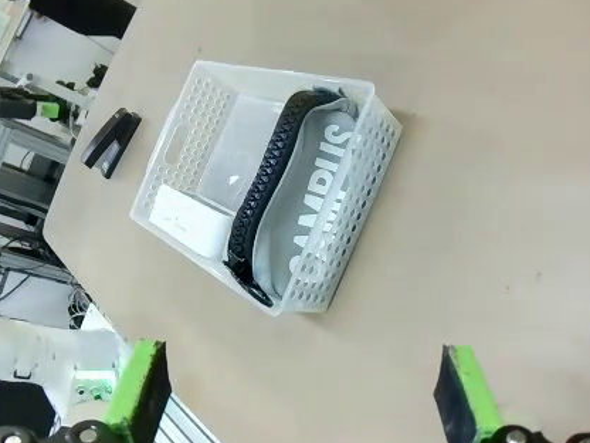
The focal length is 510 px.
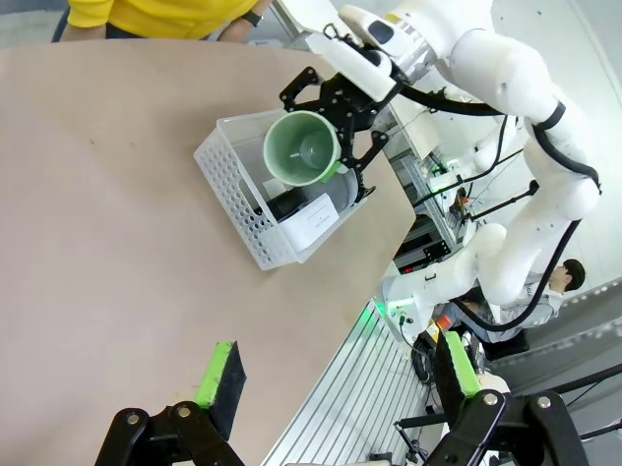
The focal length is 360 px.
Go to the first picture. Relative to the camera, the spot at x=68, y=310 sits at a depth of 241.7 centimeters.
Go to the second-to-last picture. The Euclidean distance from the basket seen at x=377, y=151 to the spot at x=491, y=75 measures 12.6 centimeters.
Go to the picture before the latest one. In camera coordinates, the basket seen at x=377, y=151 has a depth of 46.0 centimeters.
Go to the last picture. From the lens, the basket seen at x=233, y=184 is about 45.5 centimeters away.
